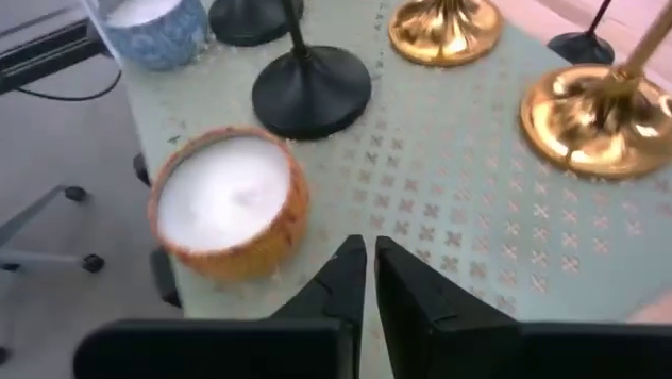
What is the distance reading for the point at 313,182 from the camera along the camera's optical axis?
171 mm

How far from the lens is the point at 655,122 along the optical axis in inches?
5.80

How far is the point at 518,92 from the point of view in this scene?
181 millimetres

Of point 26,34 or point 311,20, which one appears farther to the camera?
point 26,34

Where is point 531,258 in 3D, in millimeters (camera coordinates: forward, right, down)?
(138, 79, 28)

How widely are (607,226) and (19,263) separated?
1.660 meters

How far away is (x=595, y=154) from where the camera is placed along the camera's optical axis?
0.150m

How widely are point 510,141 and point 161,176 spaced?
163 millimetres

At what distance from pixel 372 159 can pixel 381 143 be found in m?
0.011

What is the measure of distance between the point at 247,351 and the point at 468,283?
4.75 inches

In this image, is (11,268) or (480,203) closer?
(480,203)

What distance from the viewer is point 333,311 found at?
0.198 ft

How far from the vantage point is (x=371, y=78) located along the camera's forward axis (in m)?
0.202

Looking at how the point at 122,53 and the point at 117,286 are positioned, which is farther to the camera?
the point at 117,286

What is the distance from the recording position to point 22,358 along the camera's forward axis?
1142 millimetres

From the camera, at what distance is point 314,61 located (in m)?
0.181

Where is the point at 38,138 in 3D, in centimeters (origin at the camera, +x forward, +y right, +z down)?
(167.6, -145.2, -24.7)
